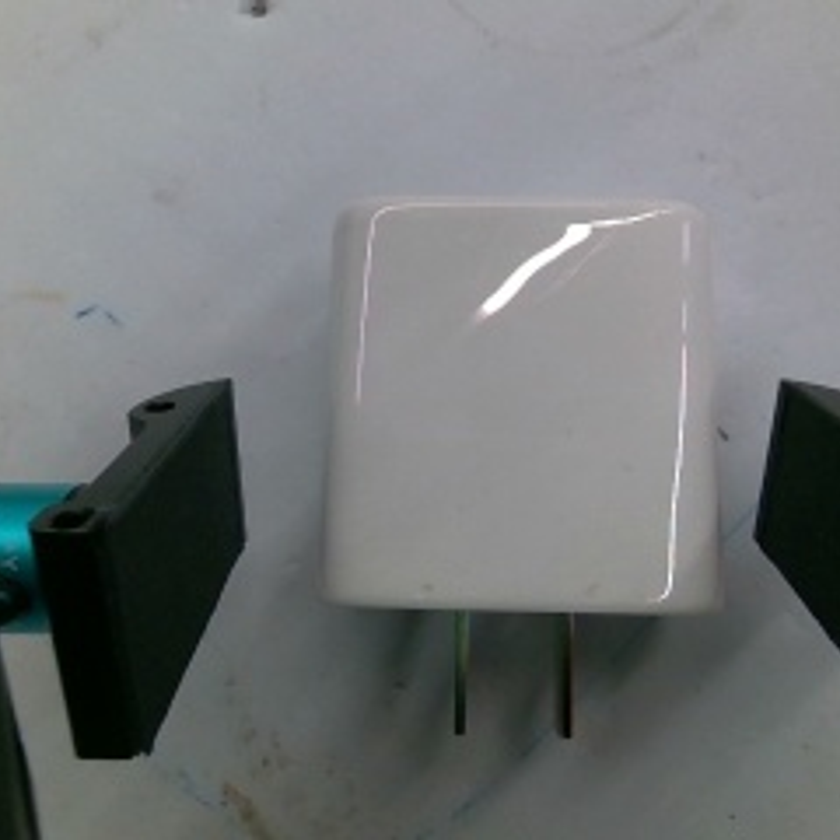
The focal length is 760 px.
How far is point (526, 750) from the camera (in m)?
0.105
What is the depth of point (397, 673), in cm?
10.7
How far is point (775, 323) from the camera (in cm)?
11.5
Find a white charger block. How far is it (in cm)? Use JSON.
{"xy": [523, 484], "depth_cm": 8.5}
